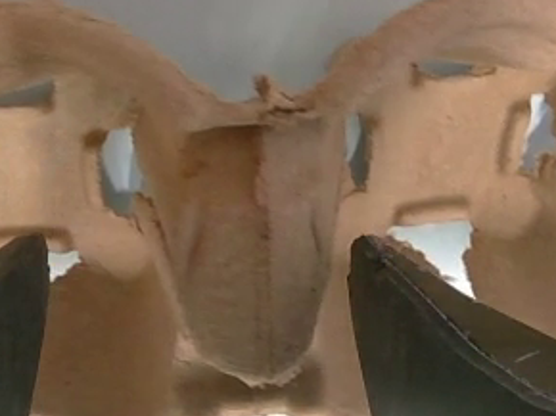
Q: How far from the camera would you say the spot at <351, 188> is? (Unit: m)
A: 0.178 metres
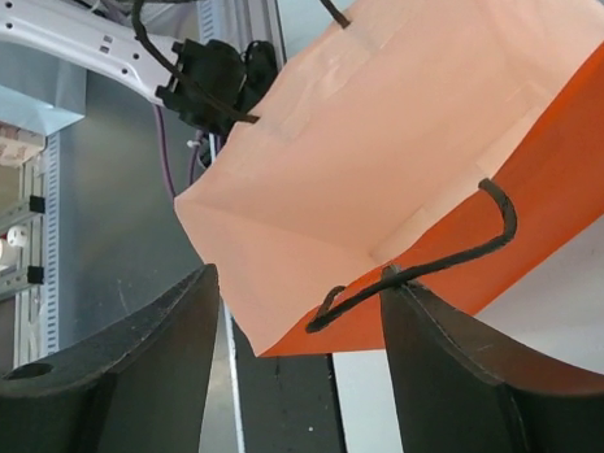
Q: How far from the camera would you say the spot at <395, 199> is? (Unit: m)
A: 0.418 metres
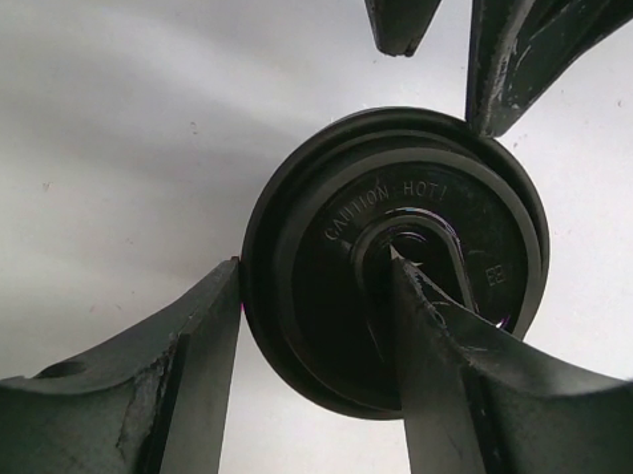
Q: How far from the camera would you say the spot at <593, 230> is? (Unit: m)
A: 0.267 metres
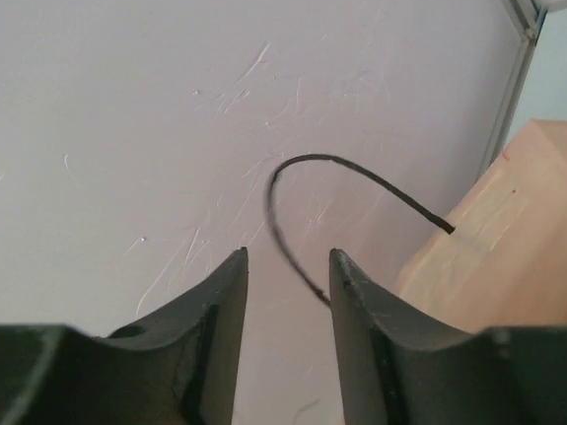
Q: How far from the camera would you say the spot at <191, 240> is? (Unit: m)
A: 0.307 metres
